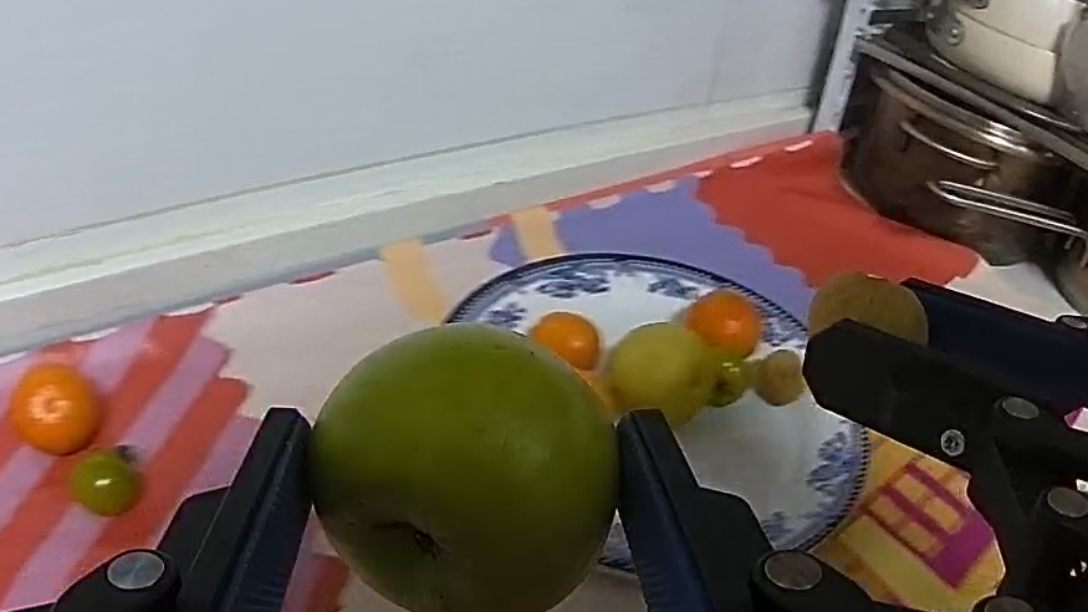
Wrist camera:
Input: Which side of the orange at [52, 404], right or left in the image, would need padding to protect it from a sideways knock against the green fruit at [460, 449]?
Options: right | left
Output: right
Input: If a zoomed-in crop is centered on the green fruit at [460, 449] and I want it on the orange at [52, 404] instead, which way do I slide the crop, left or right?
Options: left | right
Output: left
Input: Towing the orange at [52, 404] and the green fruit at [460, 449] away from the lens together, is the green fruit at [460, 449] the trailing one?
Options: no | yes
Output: yes
